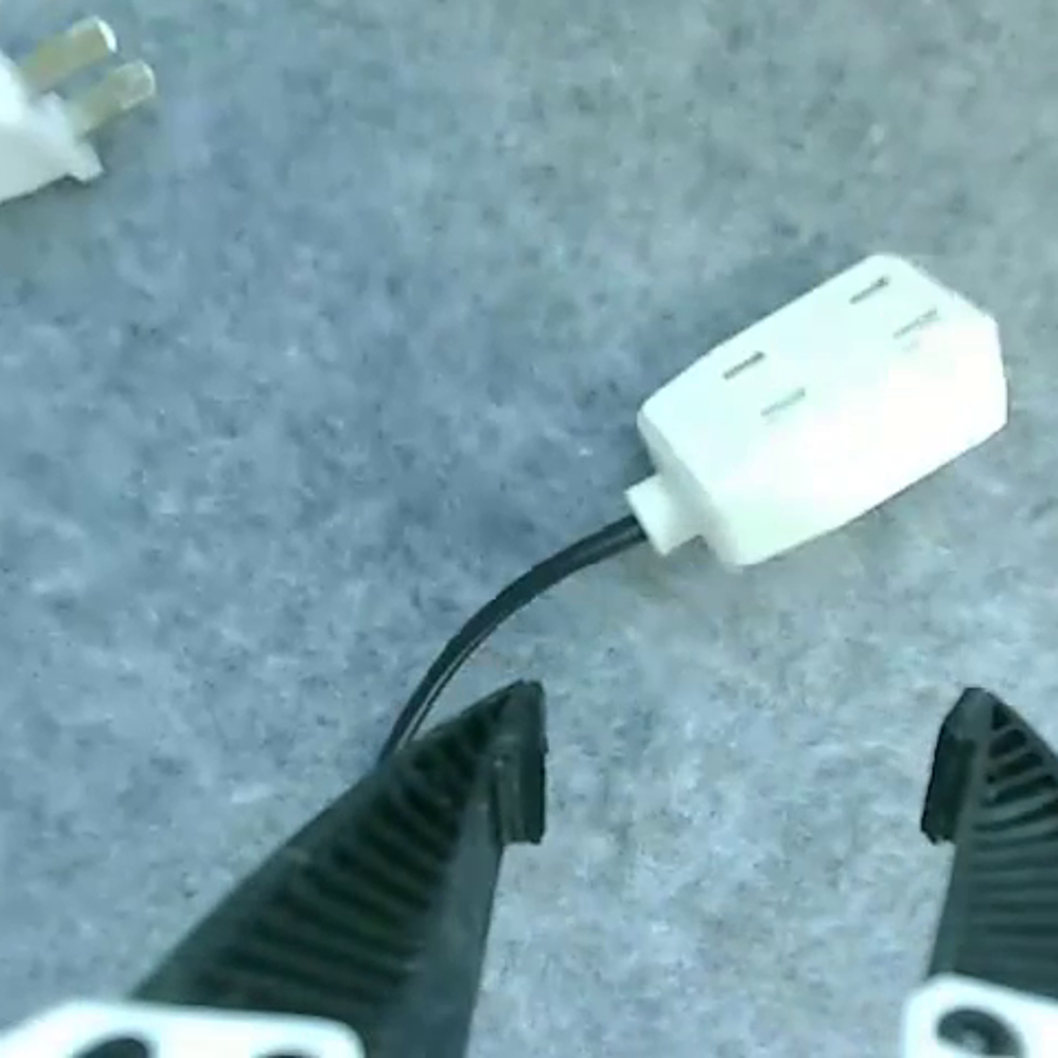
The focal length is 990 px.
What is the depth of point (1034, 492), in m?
0.17
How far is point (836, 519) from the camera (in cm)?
14.6
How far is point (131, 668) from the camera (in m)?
0.16
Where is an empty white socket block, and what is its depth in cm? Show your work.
Position in the image: (823, 413)
Endpoints: (640, 520), (984, 313)
Size in the image = √((984 − 640)² + (520 − 313)²) = 401 px
True size ≈ 5.9 cm
Distance = focal length × true size / size in the image = 990 × 5.9 / 401 = 14.6 cm
